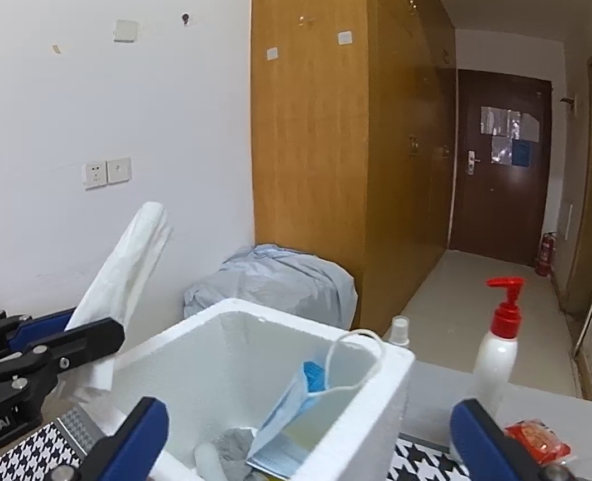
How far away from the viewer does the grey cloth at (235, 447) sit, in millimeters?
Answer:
Roughly 277 millimeters.
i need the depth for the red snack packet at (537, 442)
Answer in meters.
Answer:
Roughly 0.254 meters.
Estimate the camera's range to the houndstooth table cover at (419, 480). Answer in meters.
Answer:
Roughly 0.259 meters.
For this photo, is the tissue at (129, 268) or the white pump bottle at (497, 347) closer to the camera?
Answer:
The tissue.
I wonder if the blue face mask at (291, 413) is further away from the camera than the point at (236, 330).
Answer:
No.
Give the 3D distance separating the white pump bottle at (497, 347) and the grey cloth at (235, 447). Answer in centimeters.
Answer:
Roughly 26.1 centimeters.
